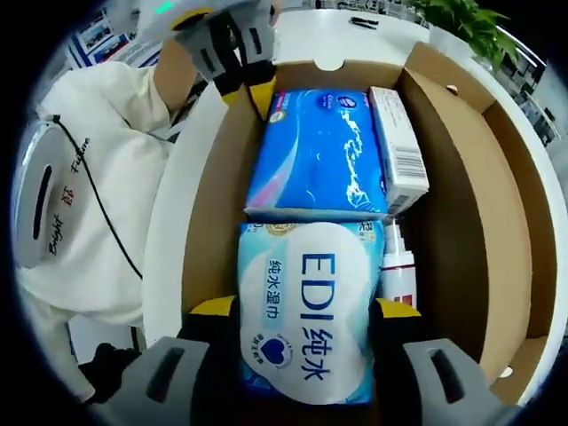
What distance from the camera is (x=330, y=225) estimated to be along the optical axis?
107 mm

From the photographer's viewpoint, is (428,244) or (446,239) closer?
(446,239)

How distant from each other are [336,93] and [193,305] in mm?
204

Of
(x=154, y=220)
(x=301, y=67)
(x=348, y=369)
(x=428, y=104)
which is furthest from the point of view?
(x=154, y=220)

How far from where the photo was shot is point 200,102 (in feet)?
0.926

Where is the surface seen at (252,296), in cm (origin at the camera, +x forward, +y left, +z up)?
(9.8, 2.7, -4.6)

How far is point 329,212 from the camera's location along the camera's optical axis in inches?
4.55

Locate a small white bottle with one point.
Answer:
(398,266)

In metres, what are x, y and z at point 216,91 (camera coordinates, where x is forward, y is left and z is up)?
(0.287, 0.166, 0.250)

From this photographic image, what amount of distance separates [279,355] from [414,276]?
106mm

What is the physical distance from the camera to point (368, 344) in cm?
8.0

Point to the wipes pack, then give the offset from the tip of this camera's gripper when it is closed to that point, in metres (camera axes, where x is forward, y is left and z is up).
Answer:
(306,315), offset (-0.040, 0.007, 0.004)

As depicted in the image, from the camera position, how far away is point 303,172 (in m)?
0.122

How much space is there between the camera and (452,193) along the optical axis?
0.275ft

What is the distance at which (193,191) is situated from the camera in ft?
0.672

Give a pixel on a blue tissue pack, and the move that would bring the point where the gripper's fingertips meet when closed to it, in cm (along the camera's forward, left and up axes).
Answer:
[319, 154], offset (-0.2, -0.3, 9.8)

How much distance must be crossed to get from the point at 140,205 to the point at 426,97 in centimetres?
34.3

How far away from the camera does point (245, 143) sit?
0.149 m

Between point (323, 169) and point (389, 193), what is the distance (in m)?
0.047

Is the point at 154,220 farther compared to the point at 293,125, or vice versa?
the point at 154,220

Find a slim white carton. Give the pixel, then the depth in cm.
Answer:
(397, 146), 11.4 cm
